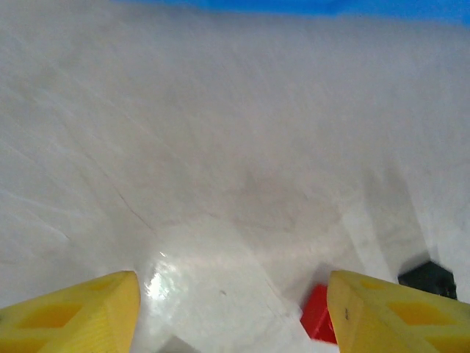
The left-right offset of the small black plastic cube with respect to the end effector is 5.9 inches right.
From the viewpoint of this photo, the small black plastic cube is 8.4 inches away.
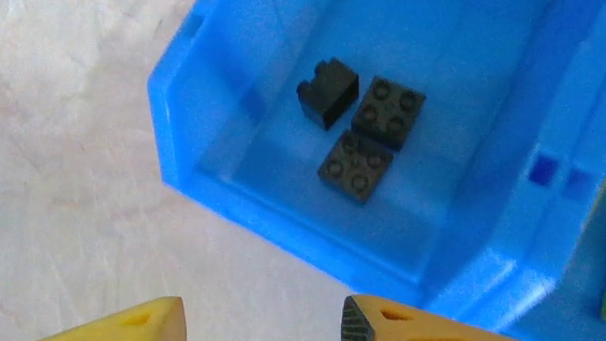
The left-right offset of the blue tray seen at 469,2 with respect to the end effector is 5.2 inches right.
From the viewpoint of this photo, the blue tray seen at 469,2 is 10.5 inches away.
